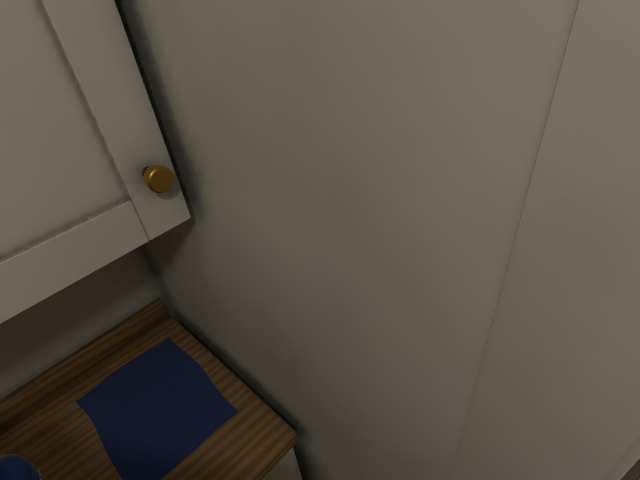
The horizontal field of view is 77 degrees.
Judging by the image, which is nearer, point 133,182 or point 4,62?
point 4,62

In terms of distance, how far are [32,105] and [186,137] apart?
5.41 inches

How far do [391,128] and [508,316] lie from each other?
138 mm

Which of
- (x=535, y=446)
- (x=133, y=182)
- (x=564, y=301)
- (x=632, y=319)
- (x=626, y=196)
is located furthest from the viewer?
(x=133, y=182)

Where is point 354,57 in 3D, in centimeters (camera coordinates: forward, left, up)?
(23.3, -2.0, 10.6)

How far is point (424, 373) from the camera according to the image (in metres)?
0.352

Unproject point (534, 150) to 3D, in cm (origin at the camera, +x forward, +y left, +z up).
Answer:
(19.0, -10.2, 4.3)

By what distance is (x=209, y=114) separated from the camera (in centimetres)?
37.9

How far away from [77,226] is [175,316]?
60.1 cm

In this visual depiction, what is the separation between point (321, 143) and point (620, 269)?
193mm

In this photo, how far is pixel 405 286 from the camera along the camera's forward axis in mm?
309

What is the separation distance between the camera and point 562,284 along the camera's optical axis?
215 millimetres

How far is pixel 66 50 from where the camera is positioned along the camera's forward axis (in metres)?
0.344

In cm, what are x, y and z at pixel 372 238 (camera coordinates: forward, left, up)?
(30.7, -4.0, 0.1)

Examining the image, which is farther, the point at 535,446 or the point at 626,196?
the point at 535,446

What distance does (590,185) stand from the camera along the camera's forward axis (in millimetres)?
180

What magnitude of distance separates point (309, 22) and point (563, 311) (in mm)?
224

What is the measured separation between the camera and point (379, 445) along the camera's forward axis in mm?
507

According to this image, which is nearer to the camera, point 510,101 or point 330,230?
point 510,101

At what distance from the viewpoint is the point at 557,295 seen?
22.0cm

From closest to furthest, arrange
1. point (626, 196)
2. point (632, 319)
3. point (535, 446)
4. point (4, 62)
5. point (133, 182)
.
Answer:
point (626, 196) → point (632, 319) → point (535, 446) → point (4, 62) → point (133, 182)

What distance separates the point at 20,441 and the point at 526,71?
0.936 metres

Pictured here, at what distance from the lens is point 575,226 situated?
0.194 meters
